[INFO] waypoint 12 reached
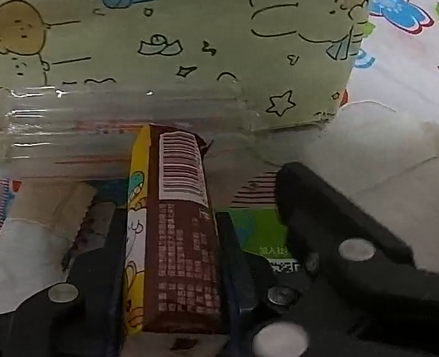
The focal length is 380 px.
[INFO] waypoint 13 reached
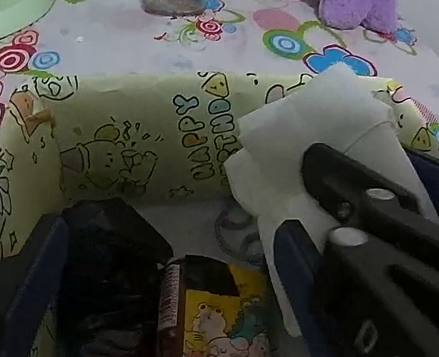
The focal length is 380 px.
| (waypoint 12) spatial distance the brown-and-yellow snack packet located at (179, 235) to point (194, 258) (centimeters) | 0.7 |
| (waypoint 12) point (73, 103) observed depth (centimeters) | 13.4 |
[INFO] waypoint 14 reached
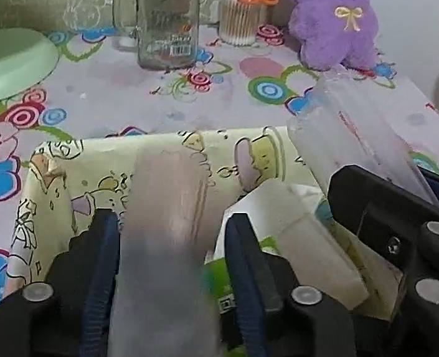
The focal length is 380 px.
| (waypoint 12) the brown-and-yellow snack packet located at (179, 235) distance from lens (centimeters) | 9.1 |
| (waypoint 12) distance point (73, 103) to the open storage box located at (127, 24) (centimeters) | 3.8 |
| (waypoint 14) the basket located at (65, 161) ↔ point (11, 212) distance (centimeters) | 12.0 |
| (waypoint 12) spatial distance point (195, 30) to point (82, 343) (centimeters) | 10.6 |
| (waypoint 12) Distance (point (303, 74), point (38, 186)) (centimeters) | 12.2 |
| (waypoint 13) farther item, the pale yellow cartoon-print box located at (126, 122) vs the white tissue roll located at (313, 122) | pale yellow cartoon-print box |
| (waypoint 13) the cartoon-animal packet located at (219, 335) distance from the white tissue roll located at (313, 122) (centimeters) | 9.6 |
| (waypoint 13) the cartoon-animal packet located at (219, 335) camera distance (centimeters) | 15.7 |
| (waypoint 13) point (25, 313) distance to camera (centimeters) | 7.6 |
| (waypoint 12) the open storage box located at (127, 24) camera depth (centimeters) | 11.8 |
